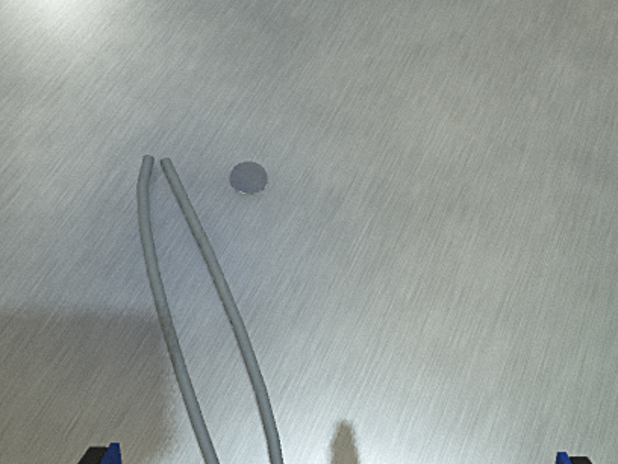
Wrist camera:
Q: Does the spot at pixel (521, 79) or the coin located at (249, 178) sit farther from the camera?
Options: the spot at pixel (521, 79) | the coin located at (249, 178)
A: the spot at pixel (521, 79)
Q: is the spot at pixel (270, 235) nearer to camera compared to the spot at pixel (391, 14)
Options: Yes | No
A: Yes
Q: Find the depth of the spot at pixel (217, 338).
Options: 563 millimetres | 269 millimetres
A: 269 millimetres
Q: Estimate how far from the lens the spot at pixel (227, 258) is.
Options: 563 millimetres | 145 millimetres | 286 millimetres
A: 286 millimetres
